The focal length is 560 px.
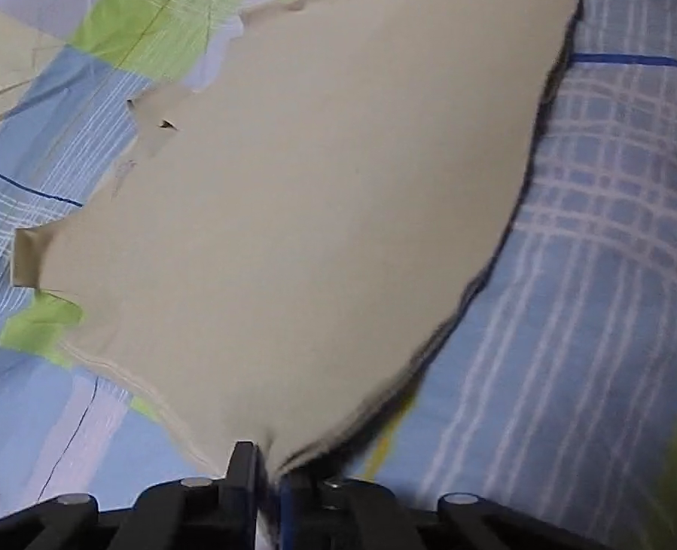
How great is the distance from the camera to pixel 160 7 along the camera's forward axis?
599 millimetres

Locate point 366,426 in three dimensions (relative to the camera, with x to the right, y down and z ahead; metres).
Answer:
(0.008, 0.041, 0.152)

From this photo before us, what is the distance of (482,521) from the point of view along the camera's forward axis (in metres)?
0.084

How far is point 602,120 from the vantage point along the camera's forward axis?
0.156m

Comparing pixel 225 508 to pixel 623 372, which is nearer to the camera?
pixel 225 508

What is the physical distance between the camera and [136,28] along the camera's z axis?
1.927 ft

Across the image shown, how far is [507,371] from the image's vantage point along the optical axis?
0.459 ft

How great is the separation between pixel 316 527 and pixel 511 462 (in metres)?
0.056

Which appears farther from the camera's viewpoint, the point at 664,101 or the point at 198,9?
the point at 198,9

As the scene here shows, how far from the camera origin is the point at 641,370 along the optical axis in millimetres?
124

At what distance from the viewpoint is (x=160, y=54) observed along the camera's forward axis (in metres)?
0.592

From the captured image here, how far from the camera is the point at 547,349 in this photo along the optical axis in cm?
13.7

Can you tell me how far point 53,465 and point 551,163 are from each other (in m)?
0.379

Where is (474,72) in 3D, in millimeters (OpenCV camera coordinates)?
(51, -74, 196)

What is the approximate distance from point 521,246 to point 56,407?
0.398 meters

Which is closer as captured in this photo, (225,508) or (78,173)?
(225,508)

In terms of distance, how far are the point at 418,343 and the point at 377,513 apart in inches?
2.68

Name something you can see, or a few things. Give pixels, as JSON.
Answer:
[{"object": "plain beige garment", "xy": [307, 211]}]
